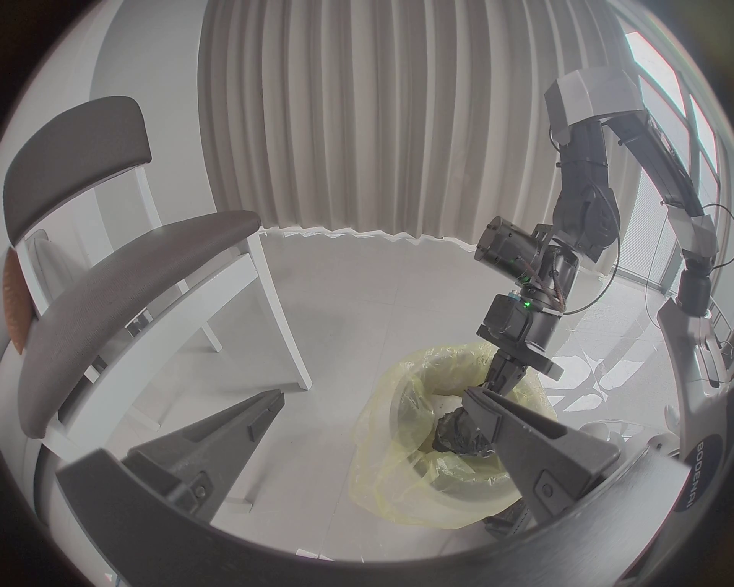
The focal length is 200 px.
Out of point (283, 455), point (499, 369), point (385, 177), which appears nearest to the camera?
point (499, 369)

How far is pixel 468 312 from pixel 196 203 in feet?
7.256

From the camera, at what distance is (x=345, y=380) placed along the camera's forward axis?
550mm

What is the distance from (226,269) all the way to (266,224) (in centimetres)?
168.6

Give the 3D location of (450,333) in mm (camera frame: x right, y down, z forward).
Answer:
(302, 142, 689)

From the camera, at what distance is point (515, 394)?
0.234 m

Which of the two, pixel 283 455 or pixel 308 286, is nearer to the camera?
pixel 283 455

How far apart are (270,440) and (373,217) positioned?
1.403m

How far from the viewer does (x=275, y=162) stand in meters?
1.292

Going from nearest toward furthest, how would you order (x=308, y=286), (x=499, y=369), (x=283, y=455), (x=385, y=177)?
(x=499, y=369), (x=283, y=455), (x=308, y=286), (x=385, y=177)

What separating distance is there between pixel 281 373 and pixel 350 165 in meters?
1.306

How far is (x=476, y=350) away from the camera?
0.991 feet

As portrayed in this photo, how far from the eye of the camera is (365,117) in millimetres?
1006

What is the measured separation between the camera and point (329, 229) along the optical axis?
5.007 ft

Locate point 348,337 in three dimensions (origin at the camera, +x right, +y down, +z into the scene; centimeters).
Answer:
(-6.5, 14.9, 68.4)

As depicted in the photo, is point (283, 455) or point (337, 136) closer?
point (283, 455)

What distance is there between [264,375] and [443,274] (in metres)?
0.934

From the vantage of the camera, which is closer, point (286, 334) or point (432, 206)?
point (286, 334)

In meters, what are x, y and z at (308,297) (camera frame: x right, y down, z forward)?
(-0.261, 0.017, 0.874)

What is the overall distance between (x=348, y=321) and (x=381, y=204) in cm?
97.8

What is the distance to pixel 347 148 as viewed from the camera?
3.817 feet

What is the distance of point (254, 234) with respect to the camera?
10.48 inches

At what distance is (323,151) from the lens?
118.2 centimetres
